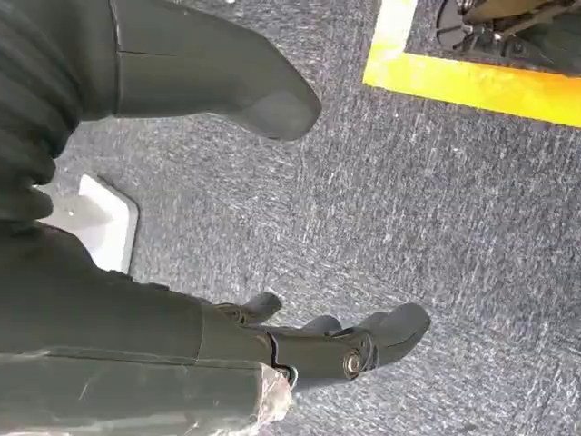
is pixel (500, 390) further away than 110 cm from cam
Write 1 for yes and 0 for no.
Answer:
0
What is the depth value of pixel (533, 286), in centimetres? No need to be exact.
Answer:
48 cm
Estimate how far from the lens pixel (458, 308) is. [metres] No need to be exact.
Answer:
0.54 m
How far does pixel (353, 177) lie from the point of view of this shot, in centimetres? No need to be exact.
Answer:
63 cm
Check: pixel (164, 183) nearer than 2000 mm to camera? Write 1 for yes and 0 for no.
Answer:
1
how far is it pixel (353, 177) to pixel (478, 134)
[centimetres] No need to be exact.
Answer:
20 cm
